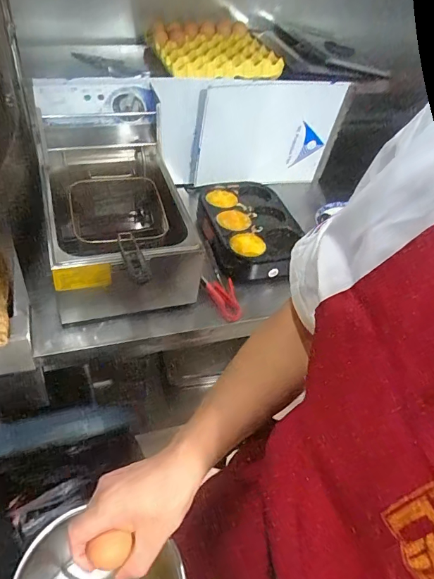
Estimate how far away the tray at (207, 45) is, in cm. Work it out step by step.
Edges: (157, 57), (283, 58)
Actual size ≈ 34.2 cm
Apparent size = √((283 − 157)² + (58 − 57)²) = 126 px
Focal length ≈ 410 px
Distance from the camera = focal length × actual size / apparent size = 410 × 34.2 / 126 = 111.3 cm
